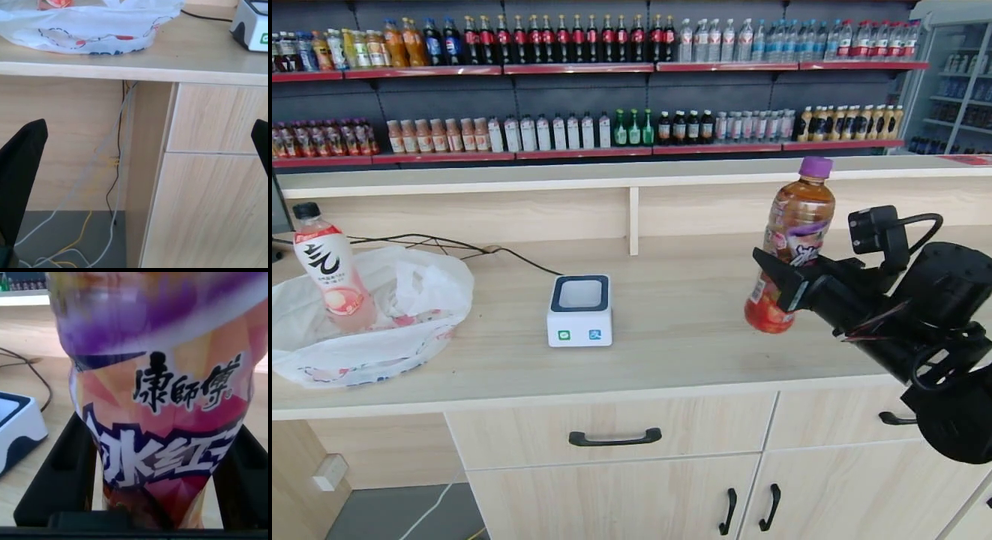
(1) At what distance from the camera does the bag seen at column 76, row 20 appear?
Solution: 36.7 cm
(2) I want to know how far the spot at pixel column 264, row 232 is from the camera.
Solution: 62.5 cm
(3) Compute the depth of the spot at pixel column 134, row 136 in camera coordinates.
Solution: 86.0 cm
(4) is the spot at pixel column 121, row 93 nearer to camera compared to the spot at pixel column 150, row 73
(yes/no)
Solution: no
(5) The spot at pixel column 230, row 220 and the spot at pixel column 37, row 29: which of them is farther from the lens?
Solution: the spot at pixel column 230, row 220
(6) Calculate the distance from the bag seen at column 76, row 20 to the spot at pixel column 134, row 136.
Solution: 52.8 cm
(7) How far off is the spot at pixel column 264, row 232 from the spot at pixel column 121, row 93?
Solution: 58.0 cm
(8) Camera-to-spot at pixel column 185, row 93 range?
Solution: 38.8 cm
